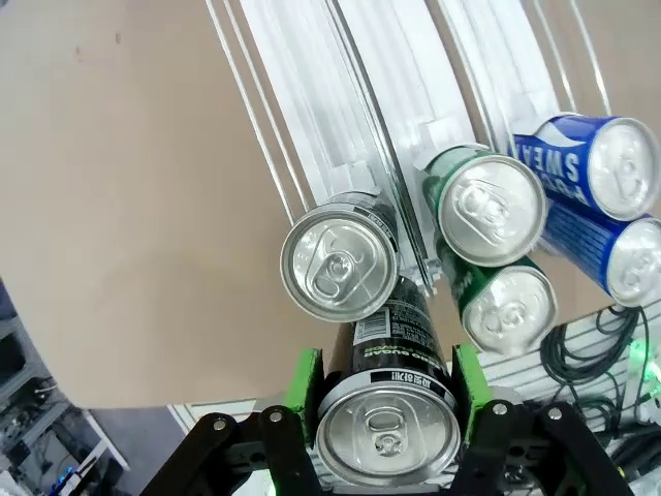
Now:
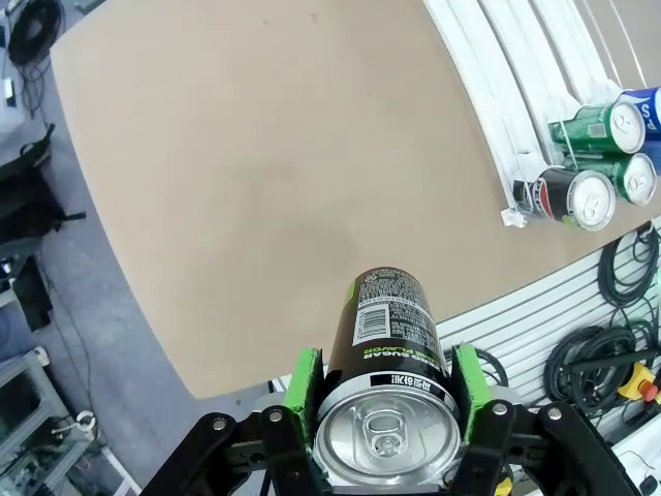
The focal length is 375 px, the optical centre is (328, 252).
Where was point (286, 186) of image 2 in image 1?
[99, 234]
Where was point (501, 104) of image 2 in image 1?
[336, 137]
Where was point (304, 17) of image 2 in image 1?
[109, 39]
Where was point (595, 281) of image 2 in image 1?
[536, 350]
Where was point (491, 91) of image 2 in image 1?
[320, 117]
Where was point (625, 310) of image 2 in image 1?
[575, 386]
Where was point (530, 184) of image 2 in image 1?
hidden
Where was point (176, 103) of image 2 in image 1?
[20, 142]
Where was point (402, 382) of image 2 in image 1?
moved
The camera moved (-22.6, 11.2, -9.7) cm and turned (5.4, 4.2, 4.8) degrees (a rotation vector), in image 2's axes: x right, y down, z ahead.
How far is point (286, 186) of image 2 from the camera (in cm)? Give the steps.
Same point in image 1: (99, 234)
Lens distortion: too large to triangulate
Estimated depth ≈ 43.4 cm
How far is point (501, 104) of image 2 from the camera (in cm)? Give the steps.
Same point in image 1: (336, 137)
Lens distortion: too large to triangulate
Estimated depth ≈ 38.9 cm
